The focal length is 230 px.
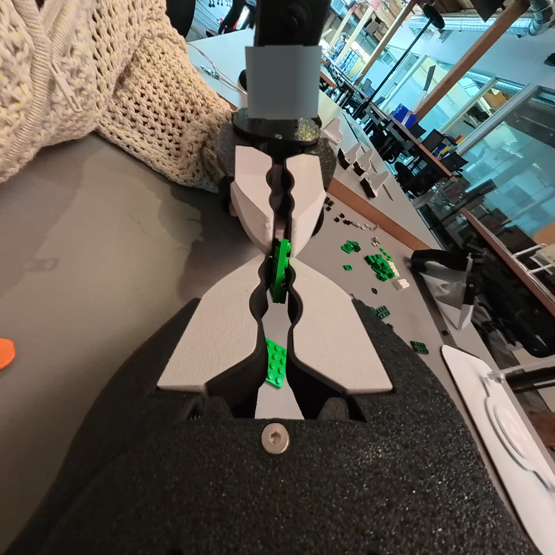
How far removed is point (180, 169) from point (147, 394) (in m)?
0.238

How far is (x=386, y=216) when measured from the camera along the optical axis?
1.741 feet

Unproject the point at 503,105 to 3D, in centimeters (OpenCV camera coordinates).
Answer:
(407.8, -311.1, 420.8)

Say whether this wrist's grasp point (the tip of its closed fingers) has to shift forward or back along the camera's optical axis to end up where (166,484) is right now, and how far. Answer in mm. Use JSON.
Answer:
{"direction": "back", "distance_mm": 101}

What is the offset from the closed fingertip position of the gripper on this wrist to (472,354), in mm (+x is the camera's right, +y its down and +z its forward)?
(361, 152, 287)

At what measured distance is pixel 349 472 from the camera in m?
0.045

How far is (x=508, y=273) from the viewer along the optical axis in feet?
4.793

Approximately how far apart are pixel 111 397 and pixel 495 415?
1.530 ft

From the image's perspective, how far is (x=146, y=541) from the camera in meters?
0.037

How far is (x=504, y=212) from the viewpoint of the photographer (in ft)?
12.284

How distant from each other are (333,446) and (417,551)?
0.69 inches

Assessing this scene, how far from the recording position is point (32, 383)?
0.364 feet

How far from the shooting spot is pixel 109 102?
0.213m

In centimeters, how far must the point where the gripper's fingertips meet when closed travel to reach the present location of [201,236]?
11.3

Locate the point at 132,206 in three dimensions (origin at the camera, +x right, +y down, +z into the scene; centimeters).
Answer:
(-12.4, -6.1, 19.9)

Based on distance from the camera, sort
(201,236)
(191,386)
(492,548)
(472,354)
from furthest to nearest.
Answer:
(472,354)
(201,236)
(191,386)
(492,548)

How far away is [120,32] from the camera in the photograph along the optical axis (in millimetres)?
183

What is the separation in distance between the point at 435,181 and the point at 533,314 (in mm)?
2532

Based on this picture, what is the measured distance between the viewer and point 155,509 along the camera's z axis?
0.131 feet

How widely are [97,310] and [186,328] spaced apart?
10.0 cm

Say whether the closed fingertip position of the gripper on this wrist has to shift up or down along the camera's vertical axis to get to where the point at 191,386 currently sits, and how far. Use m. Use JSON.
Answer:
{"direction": "down", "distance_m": 0.039}

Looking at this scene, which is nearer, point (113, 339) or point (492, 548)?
point (492, 548)

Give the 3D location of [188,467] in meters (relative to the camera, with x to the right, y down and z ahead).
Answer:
(-0.017, 0.037, 0.045)

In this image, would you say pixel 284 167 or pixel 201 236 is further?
pixel 201 236

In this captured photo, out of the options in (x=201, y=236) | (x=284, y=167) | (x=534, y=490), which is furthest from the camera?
(x=534, y=490)

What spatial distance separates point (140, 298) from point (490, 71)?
292.74 inches

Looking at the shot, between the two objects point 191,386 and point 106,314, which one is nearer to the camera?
point 191,386
